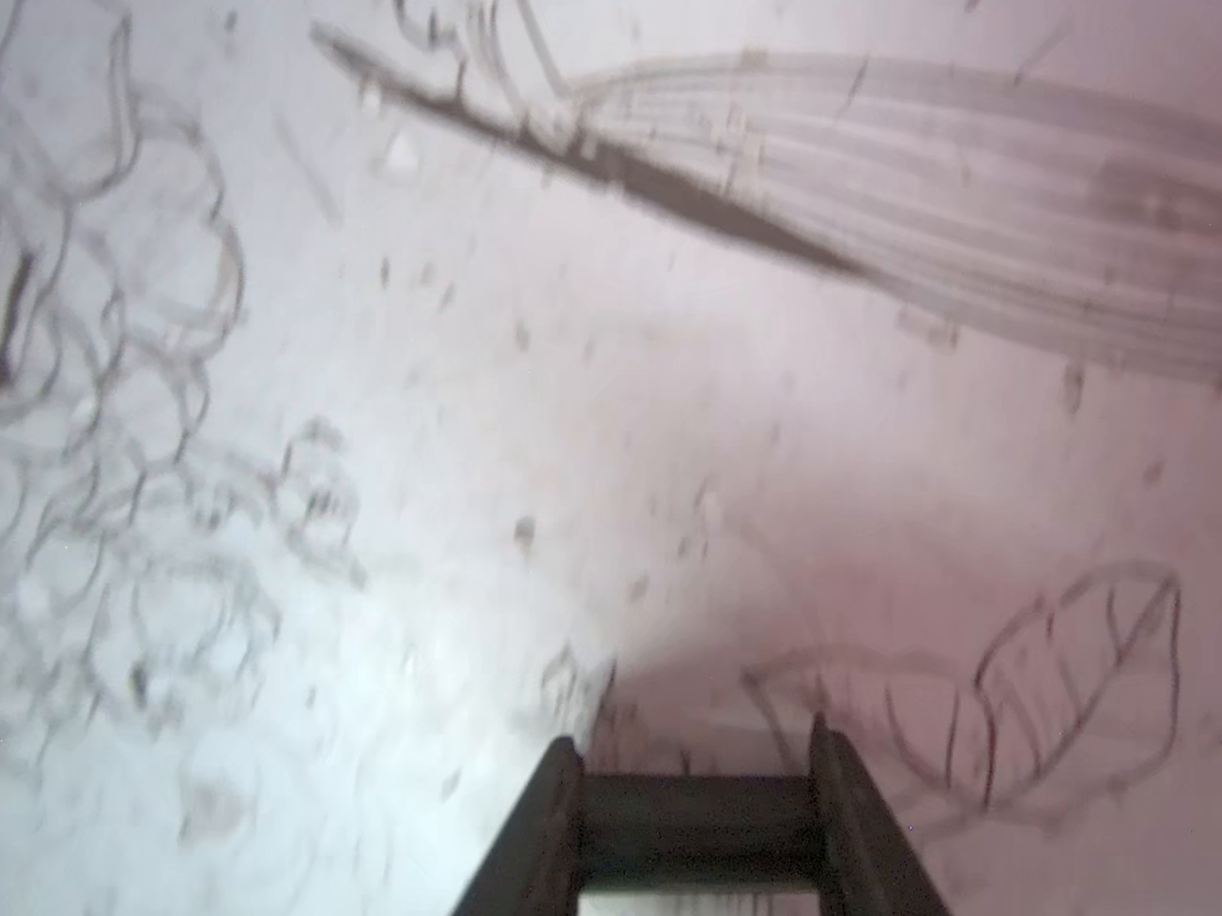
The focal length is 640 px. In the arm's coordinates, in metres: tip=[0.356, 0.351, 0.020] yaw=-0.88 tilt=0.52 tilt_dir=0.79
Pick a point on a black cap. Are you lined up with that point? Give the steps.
Black cap: at (697, 815)
Going straight down, the gripper lands at: (686, 774)
Gap right in the picture ≈ 0.002 m
Gap up in the picture ≈ -0.004 m
Picture right, in the arm's axes = (cos(yaw), sin(yaw)) = (cos(-0.88), sin(-0.88)) = (0.637, -0.771)
Picture up, in the arm's axes = (-sin(yaw), cos(yaw)) = (0.771, 0.637)
Move = gap right × picture right + gap up × picture up = 0.002 × (0.637, -0.771) + (-0.004) × (0.771, 0.637) = (-0.002, -0.004) m
Goal = tip + move = (0.356, 0.351) + (-0.002, -0.004) = (0.354, 0.347) m
Length of the move = √((-0.002)² + (-0.004)²) = 0.004 m
Lined up (within 0.02 m)? 0.004 < 0.02, so yes
